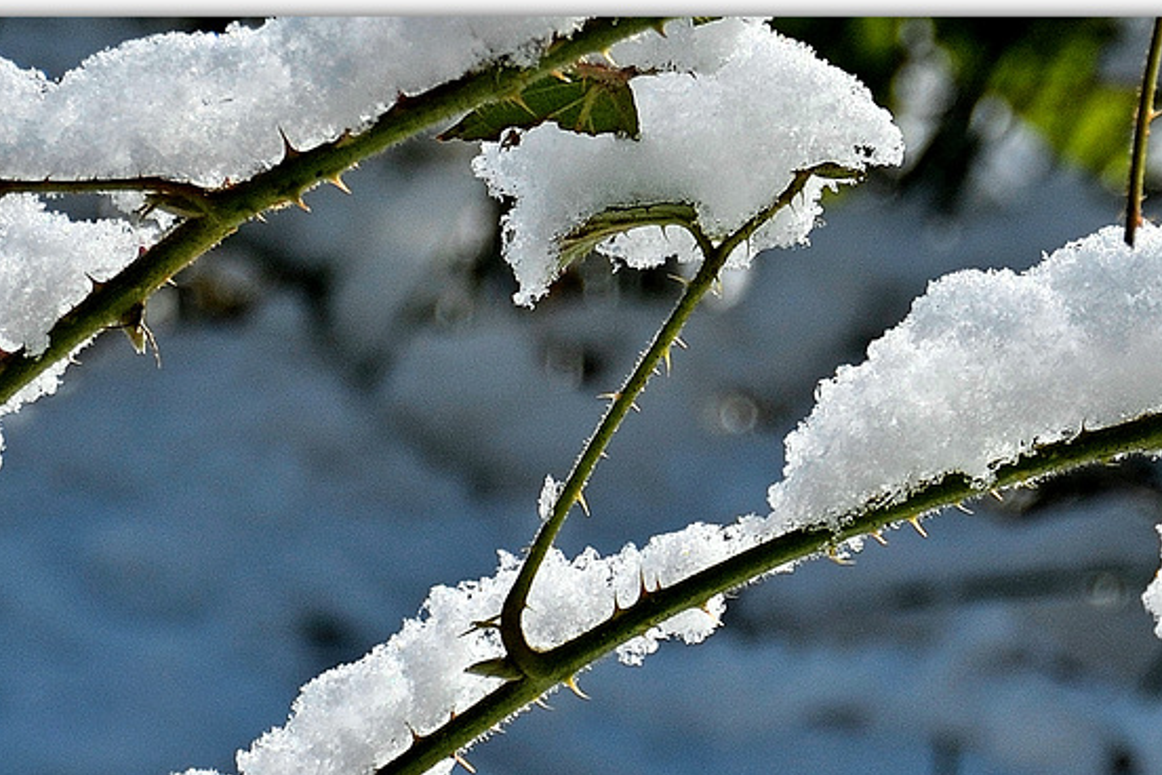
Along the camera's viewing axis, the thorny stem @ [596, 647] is 394mm out.
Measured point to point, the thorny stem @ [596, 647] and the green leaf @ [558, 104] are 88mm apart.
